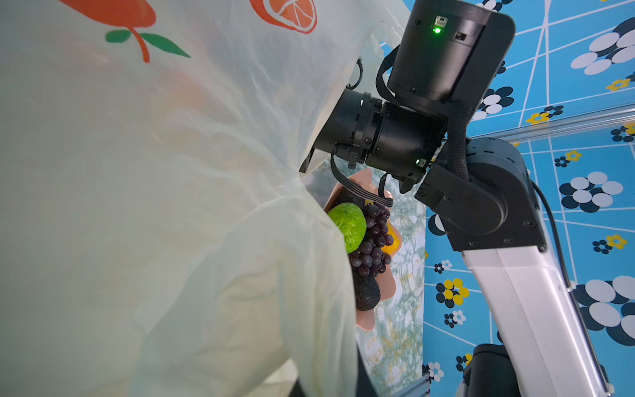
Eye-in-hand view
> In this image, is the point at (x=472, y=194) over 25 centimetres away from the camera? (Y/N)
N
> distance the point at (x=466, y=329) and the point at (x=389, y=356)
The estimated distance from the point at (x=389, y=356) to the point at (x=466, y=329) is 30.5 centimetres.
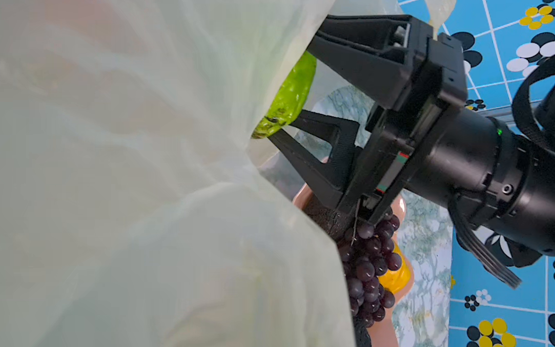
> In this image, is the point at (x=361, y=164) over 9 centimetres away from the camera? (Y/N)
Y
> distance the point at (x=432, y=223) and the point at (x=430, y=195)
The estimated distance from the point at (x=430, y=195) to the point at (x=432, y=223) is 55.1 centimetres.
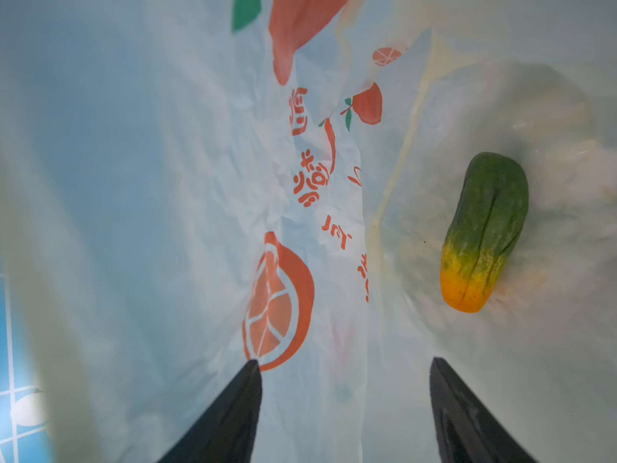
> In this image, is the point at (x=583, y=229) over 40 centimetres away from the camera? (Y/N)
N
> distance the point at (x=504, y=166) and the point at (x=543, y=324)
The estimated distance from the point at (x=543, y=324) to the point at (x=504, y=166) is 11.9 centimetres.
